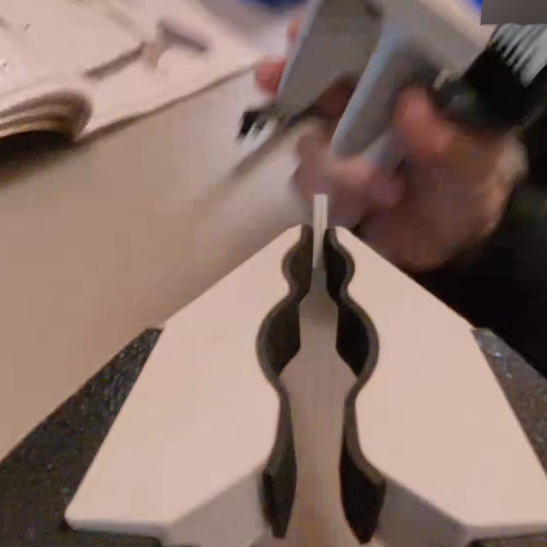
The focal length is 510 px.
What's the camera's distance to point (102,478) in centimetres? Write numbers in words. Seven centimetres.
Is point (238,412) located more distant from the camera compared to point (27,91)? No.
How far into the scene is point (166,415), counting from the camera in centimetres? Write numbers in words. Eight centimetres.
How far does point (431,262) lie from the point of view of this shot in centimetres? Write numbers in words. Twenty-five centimetres.
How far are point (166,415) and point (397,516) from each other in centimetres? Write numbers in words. Four centimetres.
